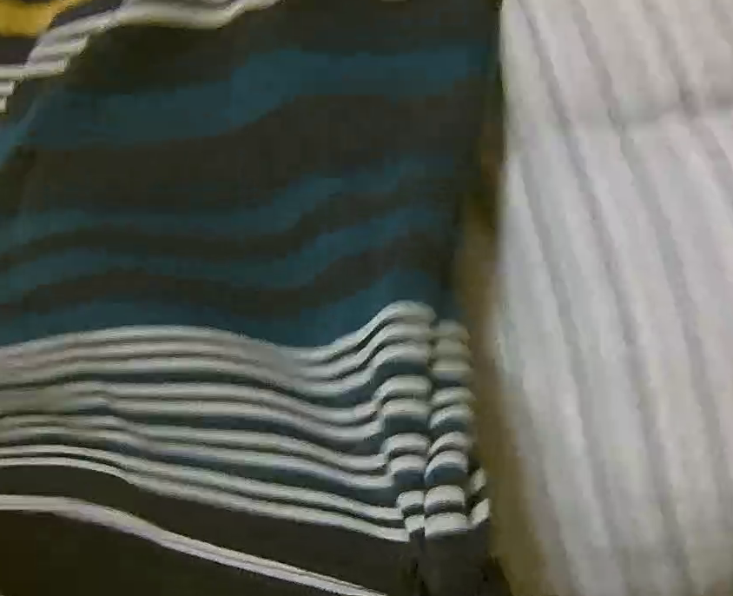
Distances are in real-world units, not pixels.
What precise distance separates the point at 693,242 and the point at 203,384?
175mm

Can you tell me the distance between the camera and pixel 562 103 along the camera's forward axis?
229 mm

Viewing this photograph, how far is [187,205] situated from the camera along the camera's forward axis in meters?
0.254

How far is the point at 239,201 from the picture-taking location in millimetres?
247

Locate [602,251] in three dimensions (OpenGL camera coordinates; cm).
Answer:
(7.7, 1.7, -20.7)

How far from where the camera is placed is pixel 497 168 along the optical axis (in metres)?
0.230

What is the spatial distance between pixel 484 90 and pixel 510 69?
1.6 cm

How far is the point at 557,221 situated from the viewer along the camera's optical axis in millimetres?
215

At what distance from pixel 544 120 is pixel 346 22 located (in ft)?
0.302

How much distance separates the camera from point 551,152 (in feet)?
0.737

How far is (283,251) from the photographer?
235 millimetres

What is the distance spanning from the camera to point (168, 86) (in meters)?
0.279

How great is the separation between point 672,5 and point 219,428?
0.785 feet

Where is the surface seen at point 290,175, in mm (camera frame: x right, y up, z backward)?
(-29, 46, -242)
